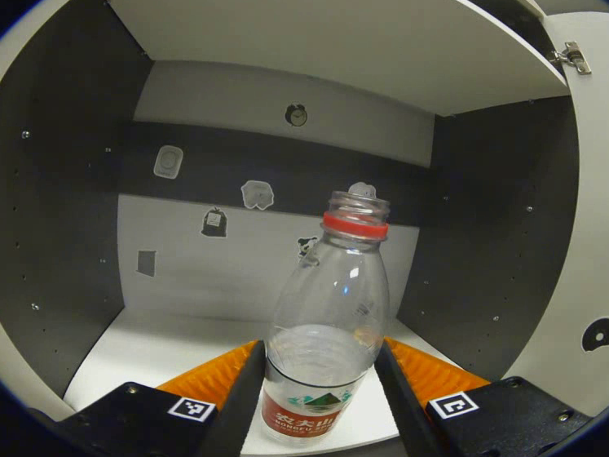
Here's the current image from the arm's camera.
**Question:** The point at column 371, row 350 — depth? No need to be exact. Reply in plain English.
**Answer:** Along the camera's viewing axis, the point at column 371, row 350 is 11 cm out.

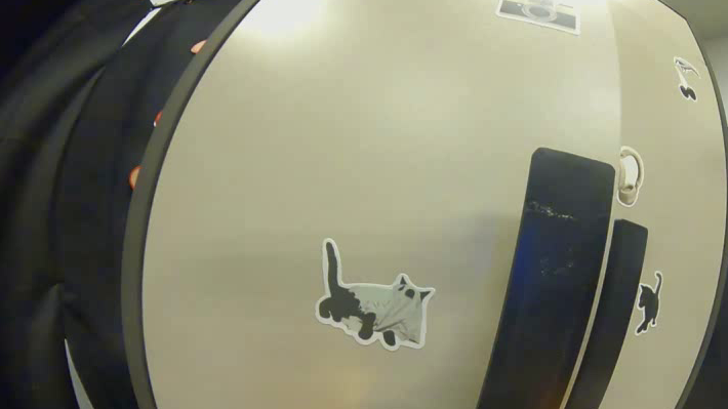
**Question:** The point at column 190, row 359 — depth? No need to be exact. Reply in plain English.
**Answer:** Along the camera's viewing axis, the point at column 190, row 359 is 14 cm out.

